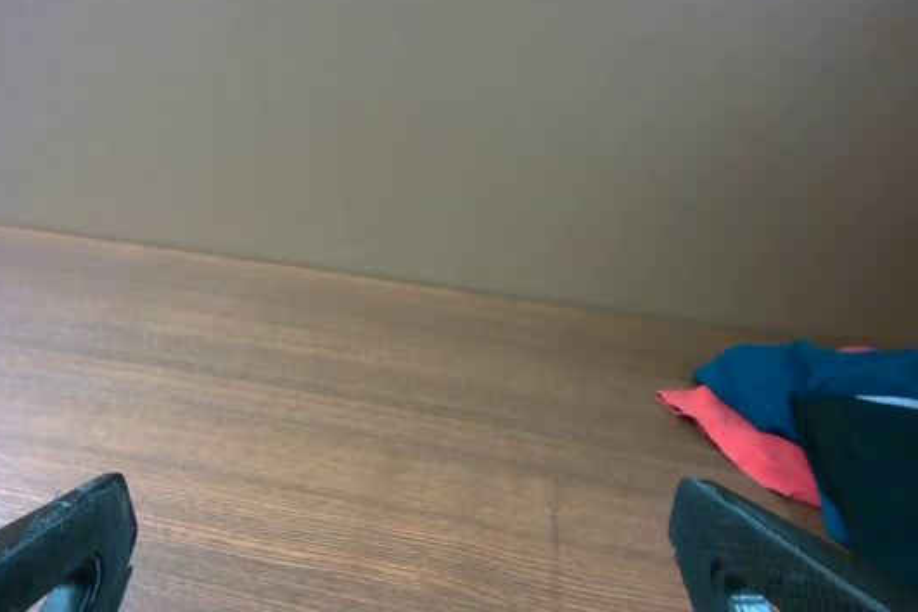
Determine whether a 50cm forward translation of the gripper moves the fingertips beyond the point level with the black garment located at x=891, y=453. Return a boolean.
True
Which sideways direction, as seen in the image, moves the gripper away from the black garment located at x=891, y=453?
left
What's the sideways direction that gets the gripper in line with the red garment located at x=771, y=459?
right
